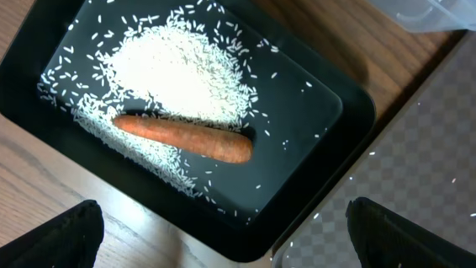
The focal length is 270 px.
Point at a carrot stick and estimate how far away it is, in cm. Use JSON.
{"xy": [225, 146], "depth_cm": 24.1}
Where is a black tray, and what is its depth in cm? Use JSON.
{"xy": [328, 111], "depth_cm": 25.8}
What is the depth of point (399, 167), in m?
0.269
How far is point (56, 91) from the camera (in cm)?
25.2
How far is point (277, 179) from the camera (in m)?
0.271
